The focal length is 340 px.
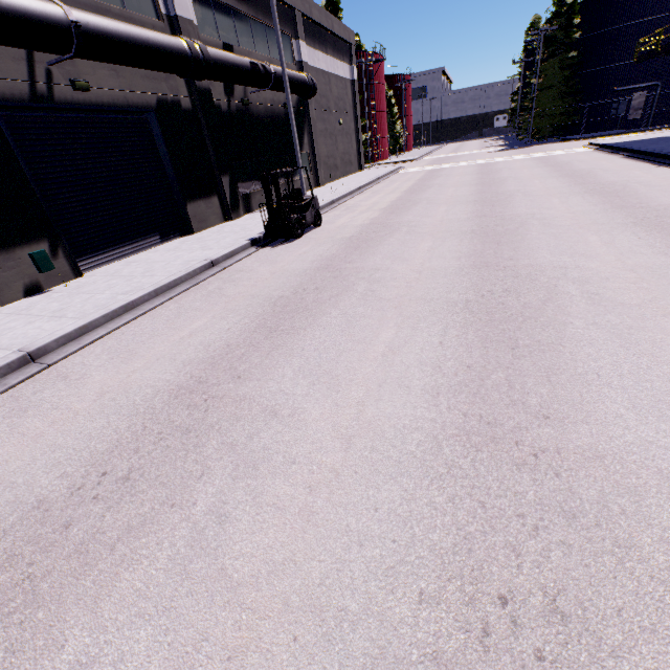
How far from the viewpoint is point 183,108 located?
1334 cm

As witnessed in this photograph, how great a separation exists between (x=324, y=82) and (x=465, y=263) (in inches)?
972

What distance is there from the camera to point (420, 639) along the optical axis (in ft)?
6.63

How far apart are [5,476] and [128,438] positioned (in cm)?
125

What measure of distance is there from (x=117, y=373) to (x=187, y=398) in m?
1.72

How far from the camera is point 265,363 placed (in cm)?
497

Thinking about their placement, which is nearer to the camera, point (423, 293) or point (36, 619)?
point (36, 619)

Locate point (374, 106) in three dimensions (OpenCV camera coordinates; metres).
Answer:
(5.11, -29.79, 43.62)

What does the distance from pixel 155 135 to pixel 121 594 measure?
575 inches

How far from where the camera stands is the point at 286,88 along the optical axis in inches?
648

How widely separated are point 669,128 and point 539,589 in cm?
4672

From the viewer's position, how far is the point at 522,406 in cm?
354

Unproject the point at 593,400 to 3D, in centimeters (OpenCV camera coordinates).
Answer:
(269, 68, 349)

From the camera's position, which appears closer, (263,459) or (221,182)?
(263,459)

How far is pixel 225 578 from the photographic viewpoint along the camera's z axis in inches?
97.0

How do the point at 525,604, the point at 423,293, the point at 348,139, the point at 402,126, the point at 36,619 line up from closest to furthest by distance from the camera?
the point at 525,604, the point at 36,619, the point at 423,293, the point at 348,139, the point at 402,126

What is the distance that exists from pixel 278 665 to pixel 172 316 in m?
6.43

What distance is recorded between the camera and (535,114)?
38.2 meters

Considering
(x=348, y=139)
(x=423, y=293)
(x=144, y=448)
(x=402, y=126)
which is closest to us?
(x=144, y=448)

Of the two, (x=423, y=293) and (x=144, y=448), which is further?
(x=423, y=293)

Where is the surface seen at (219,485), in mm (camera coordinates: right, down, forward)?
(-1101, 1430, 3189)

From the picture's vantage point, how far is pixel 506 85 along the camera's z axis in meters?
78.3

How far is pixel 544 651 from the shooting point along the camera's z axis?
1900mm
